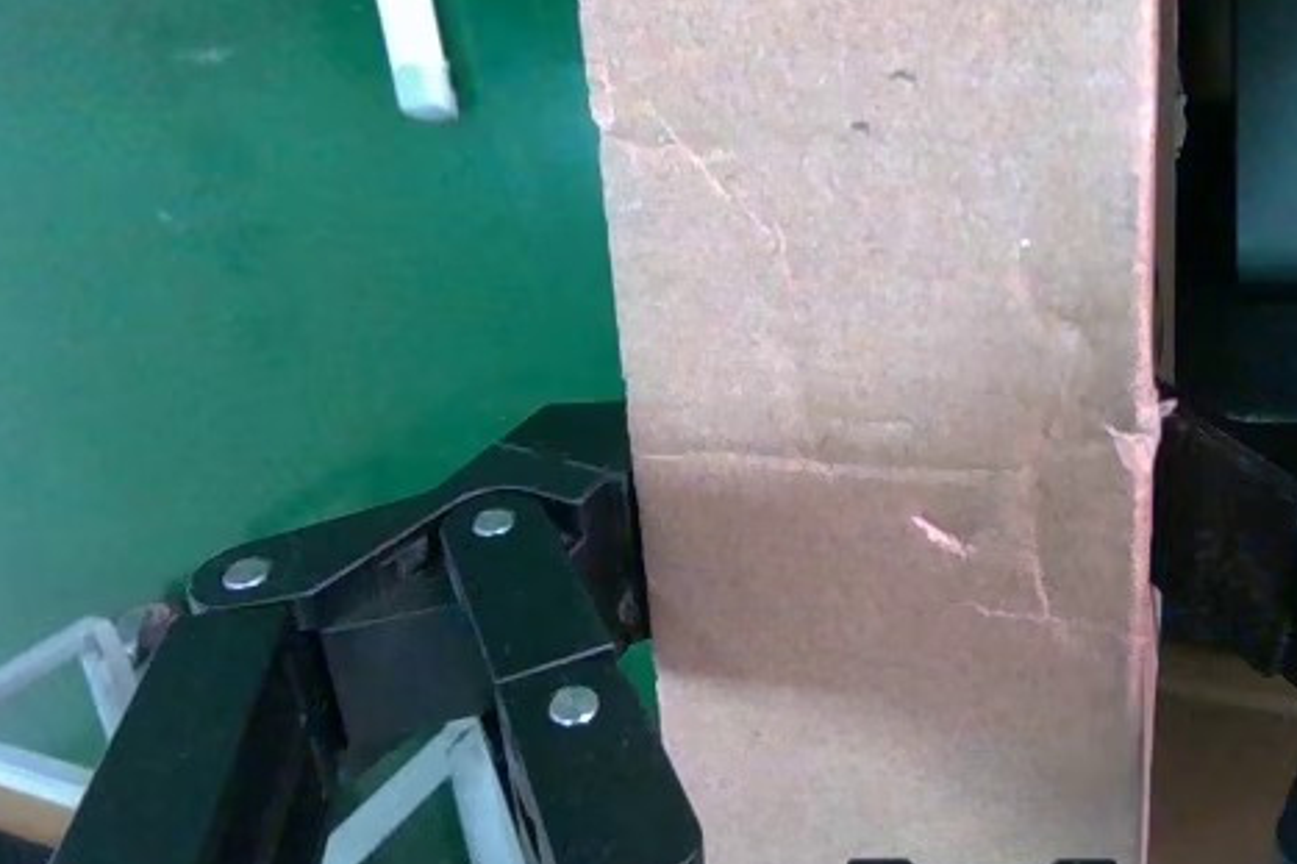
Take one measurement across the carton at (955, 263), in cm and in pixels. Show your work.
True size ~ 5.6 cm
Edges: (612, 263), (1156, 263)
Size in pixels = 1156 - 612 = 544 px
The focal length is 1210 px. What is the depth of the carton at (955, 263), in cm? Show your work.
Depth = focal length * true size / size in pixels = 1210 * 5.6 / 544 = 12.5 cm
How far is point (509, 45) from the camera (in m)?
1.271
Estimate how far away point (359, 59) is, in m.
1.356
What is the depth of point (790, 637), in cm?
13.6
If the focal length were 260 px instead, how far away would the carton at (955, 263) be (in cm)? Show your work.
Depth = focal length * true size / size in pixels = 260 * 5.6 / 544 = 2.7 cm
